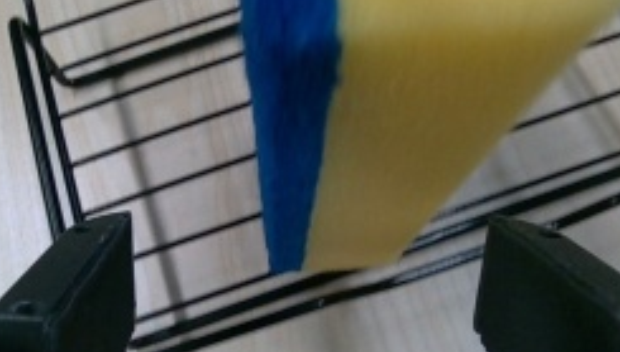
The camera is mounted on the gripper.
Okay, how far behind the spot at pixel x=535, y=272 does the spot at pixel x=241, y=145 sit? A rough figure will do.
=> It's 119 mm farther away.
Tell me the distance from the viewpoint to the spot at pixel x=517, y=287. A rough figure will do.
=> Roughly 91 mm from the viewpoint.
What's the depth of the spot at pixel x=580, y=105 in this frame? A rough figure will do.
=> Looks like 212 mm.
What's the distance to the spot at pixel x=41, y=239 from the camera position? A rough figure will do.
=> I'd say 191 mm.
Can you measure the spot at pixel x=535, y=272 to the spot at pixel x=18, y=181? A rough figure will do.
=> About 185 mm, straight-line.
